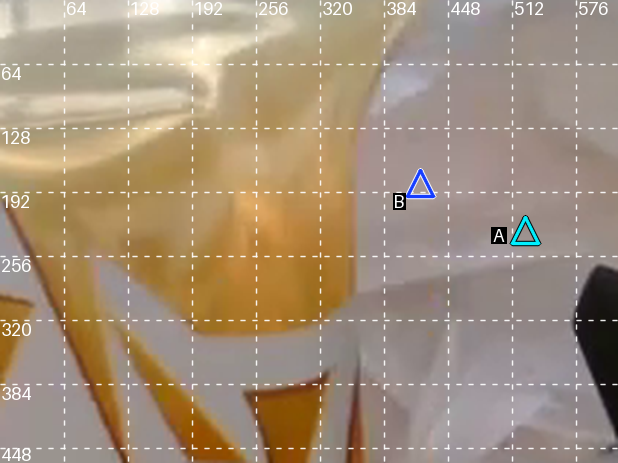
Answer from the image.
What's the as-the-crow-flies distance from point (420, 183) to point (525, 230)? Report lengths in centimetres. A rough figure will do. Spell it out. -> five centimetres
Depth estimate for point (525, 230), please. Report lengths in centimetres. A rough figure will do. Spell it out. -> twenty-seven centimetres
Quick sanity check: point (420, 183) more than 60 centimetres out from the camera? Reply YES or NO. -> NO
